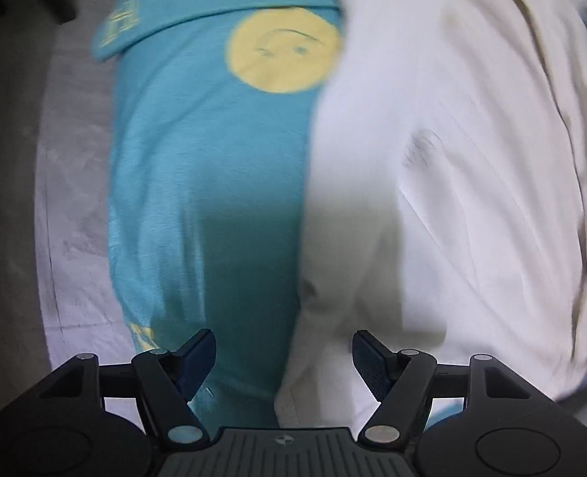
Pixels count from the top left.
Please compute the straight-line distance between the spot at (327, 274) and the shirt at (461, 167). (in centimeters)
11.6 cm

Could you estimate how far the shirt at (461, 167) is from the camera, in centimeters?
20.0 cm

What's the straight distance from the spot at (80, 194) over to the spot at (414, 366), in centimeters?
66.8 cm

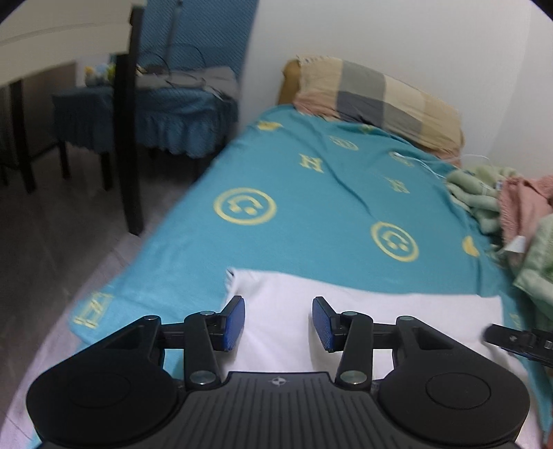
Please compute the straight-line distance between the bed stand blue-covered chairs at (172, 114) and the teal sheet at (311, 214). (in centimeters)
69.9 cm

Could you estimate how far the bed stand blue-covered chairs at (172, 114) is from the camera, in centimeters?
74.0 cm

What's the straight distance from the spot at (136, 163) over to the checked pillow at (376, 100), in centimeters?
80.3 cm

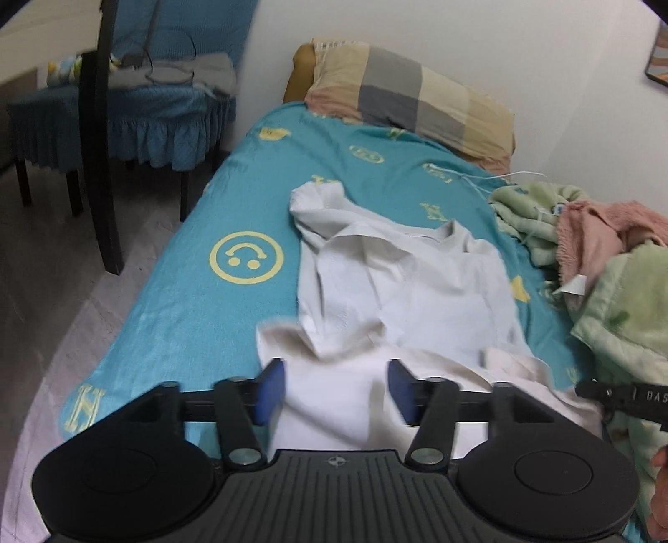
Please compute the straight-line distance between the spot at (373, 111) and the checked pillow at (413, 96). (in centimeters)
14.8 cm

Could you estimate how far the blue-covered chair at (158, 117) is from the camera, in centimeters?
61.6 cm

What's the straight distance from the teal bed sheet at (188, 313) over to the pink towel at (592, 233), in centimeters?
66.1 cm

